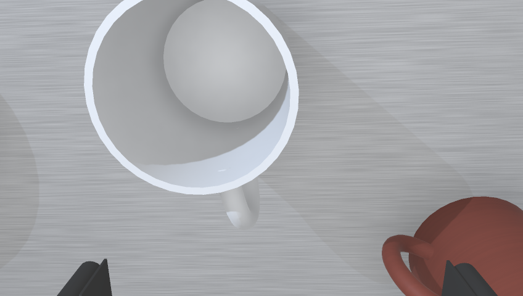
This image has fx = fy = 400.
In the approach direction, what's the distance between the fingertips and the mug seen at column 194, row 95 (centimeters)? It's 12.1 cm.
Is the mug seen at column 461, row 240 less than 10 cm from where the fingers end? no
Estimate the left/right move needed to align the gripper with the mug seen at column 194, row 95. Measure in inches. 1.8 in left or so.
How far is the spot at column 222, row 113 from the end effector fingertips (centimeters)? Distance is 12.9 cm.
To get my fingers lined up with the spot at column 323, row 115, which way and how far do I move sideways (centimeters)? Roughly 3.0 cm right.
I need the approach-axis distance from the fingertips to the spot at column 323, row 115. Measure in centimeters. The spot at column 323, row 115 is 12.4 cm ahead.
